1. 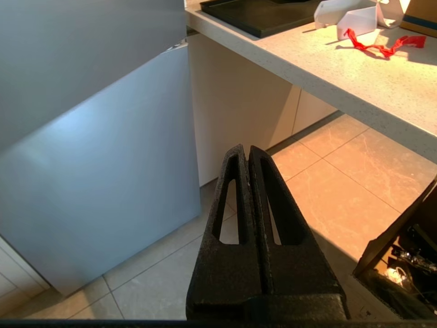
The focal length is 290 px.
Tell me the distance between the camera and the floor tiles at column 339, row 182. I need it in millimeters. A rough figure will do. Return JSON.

{"value_mm": 1436}

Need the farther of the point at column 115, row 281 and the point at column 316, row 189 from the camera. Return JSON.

{"value": "point at column 316, row 189"}

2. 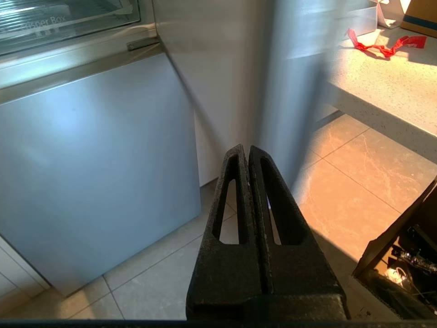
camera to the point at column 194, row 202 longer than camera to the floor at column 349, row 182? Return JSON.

{"value": false}

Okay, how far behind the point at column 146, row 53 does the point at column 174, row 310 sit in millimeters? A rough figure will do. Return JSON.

{"value_mm": 315}

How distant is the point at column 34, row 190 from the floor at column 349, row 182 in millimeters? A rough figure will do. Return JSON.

{"value_mm": 1306}

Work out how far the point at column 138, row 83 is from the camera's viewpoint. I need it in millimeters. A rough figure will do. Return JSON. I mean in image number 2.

{"value_mm": 755}

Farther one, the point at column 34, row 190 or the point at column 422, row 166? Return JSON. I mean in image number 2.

{"value": "point at column 422, row 166"}

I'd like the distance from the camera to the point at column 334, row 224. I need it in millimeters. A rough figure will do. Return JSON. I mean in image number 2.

{"value_mm": 1279}

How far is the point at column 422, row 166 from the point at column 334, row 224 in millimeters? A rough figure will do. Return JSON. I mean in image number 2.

{"value_mm": 630}

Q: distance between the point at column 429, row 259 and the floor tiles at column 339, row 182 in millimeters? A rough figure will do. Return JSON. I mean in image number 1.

{"value_mm": 483}

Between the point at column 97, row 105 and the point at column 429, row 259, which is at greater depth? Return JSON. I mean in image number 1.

{"value": "point at column 429, row 259"}

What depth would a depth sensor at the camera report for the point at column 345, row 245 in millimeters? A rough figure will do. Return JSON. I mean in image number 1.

{"value_mm": 1210}

